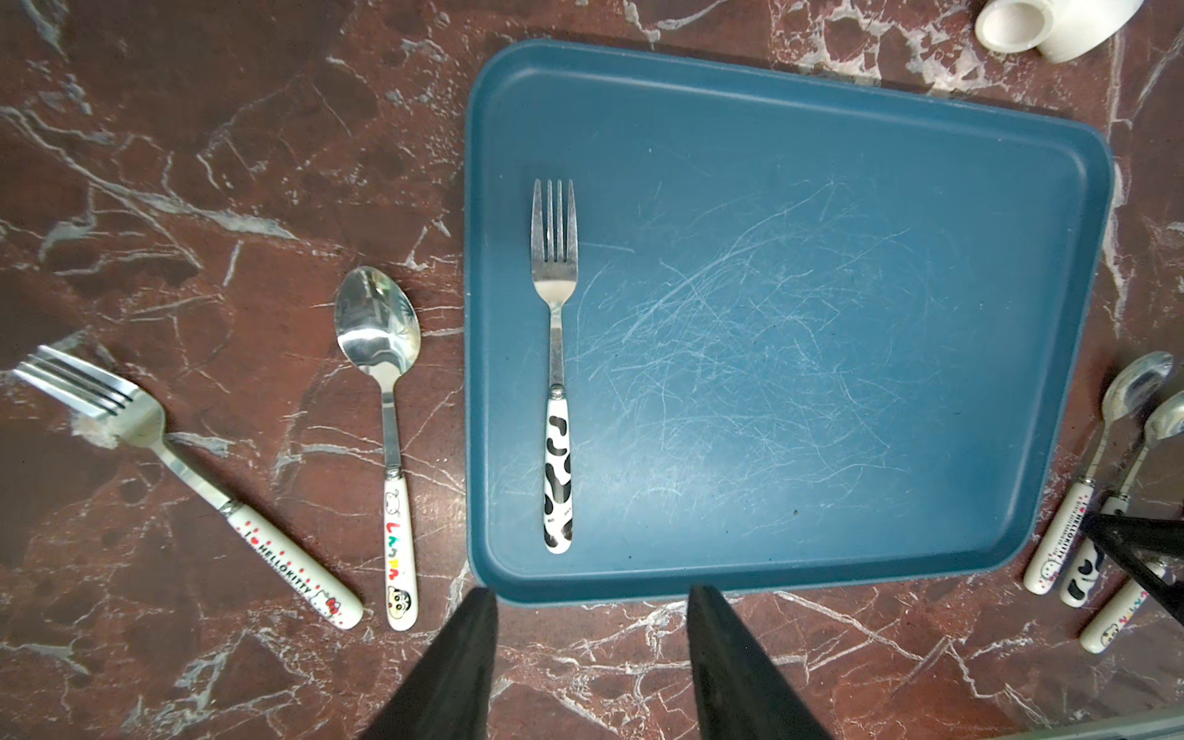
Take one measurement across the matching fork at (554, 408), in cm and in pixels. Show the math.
Real size ≈ 18.0 cm
Edges: (554, 182), (554, 552)
Apparent size = 552 − 182 = 370 px
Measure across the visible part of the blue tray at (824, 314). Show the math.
Real size ≈ 27.7 cm
Edges: (785, 587), (789, 74)
Apparent size = √((789 − 785)² + (587 − 74)²) = 513 px
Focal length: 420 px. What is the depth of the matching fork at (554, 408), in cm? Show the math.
Depth = focal length × real size / apparent size = 420 × 18.0 / 370 = 20.4 cm
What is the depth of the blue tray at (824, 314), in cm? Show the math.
Depth = focal length × real size / apparent size = 420 × 27.7 / 513 = 22.7 cm
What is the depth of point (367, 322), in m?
0.189
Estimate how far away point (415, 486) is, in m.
0.225
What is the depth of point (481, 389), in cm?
21.6
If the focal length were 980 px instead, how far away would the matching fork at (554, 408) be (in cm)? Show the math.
Depth = focal length × real size / apparent size = 980 × 18.0 / 370 = 47.7 cm
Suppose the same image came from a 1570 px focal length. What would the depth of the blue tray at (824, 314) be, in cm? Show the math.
Depth = focal length × real size / apparent size = 1570 × 27.7 / 513 = 84.8 cm
